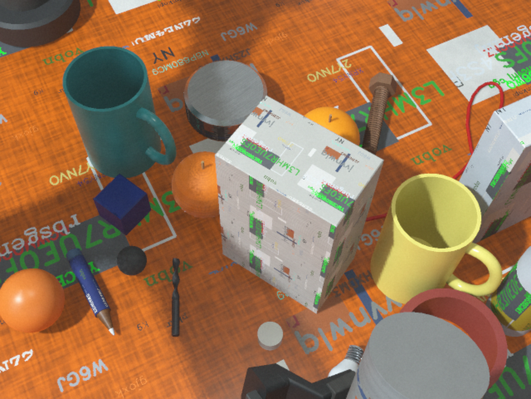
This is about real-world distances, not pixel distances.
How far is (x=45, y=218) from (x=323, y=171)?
1.003ft

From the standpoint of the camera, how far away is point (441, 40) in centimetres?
78.3

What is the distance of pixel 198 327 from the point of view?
0.61 meters

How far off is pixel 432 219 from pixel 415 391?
1.174 feet

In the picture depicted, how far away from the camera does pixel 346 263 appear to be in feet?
2.02

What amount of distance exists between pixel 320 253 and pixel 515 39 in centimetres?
42.6

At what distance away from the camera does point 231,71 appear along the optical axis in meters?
0.71

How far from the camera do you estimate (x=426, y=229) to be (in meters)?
0.63

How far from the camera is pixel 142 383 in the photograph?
58.2cm

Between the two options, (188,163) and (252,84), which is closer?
(188,163)

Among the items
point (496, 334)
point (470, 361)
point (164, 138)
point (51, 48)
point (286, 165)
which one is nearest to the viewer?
point (470, 361)

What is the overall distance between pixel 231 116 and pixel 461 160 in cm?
23.8

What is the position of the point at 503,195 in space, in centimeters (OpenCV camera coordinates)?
(19.8, -0.3, 57.2)

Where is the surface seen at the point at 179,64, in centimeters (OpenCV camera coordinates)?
(-9.5, -14.9, 75.8)

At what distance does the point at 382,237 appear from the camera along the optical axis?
22.81 inches

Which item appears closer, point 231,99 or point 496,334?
point 496,334

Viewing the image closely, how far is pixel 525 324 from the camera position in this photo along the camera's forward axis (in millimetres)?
581
